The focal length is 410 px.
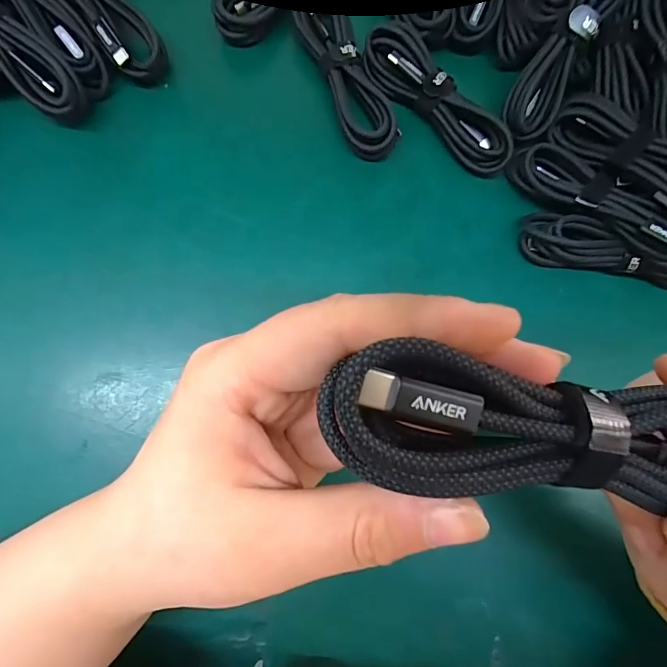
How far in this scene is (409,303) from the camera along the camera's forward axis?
88mm

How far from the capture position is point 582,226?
24.0cm

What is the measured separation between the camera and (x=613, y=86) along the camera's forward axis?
0.24 metres

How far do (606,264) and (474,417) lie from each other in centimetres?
21.5

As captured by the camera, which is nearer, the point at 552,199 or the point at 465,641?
the point at 465,641

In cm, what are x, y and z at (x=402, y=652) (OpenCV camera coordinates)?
(3.7, 17.0, 21.6)

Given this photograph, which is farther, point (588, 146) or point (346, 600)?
point (588, 146)

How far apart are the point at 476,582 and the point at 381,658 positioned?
0.212 feet

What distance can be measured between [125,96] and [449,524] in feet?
0.98

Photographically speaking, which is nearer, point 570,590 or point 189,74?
point 570,590

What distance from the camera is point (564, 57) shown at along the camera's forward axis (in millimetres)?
233

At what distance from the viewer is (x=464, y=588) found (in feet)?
0.73

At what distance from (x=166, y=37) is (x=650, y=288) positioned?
35.8 cm

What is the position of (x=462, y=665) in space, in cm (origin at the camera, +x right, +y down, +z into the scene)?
(6.9, 17.6, 21.5)

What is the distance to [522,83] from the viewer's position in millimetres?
240

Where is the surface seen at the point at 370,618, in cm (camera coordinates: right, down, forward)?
(2.1, 15.6, 22.2)

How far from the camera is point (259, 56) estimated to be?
11.00 inches

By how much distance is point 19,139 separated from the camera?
252mm

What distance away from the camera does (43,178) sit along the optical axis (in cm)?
25.4

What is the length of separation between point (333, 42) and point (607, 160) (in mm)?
180

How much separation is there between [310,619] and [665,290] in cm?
28.8
